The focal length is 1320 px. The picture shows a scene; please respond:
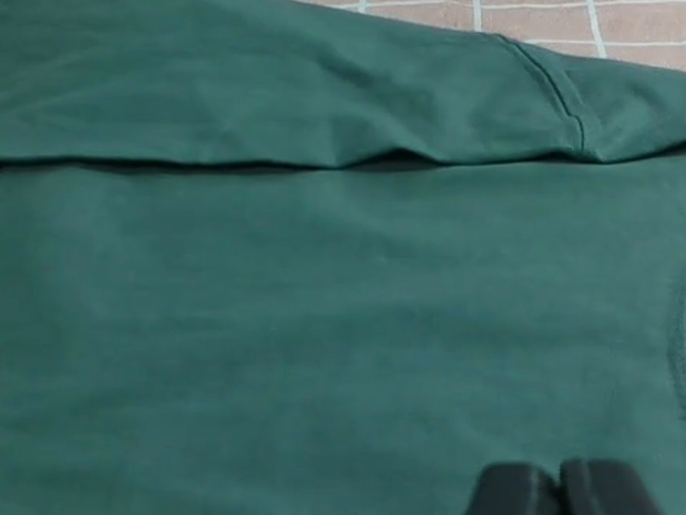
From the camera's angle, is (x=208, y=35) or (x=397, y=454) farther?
(x=208, y=35)

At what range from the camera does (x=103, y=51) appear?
1.695ft

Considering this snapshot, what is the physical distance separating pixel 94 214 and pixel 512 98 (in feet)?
0.500

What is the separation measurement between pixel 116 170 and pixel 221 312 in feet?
0.302

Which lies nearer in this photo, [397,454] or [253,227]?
[397,454]

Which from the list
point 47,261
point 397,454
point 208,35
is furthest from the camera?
point 208,35

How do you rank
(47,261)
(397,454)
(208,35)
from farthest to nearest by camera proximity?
(208,35)
(47,261)
(397,454)

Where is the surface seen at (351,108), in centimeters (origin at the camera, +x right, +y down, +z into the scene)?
(0.3, -5.4, 48.2)

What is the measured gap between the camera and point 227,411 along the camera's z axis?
1.188 ft

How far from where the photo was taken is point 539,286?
1.296 ft

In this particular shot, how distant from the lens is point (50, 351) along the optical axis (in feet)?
1.280

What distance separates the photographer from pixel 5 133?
18.78 inches

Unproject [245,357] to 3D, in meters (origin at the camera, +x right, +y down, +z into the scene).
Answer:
(-0.027, 0.028, 0.380)

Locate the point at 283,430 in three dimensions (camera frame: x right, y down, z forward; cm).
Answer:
(-1.5, 4.5, 35.5)

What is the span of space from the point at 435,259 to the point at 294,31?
0.148 m

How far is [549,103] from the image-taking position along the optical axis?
18.64 inches

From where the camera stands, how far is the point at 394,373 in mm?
368

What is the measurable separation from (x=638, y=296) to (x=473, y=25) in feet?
0.618

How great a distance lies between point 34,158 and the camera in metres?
0.470

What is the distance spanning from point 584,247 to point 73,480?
16.5 centimetres

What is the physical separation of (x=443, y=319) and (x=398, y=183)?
0.248ft

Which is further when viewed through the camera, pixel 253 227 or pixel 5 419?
pixel 253 227

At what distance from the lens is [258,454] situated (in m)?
0.348
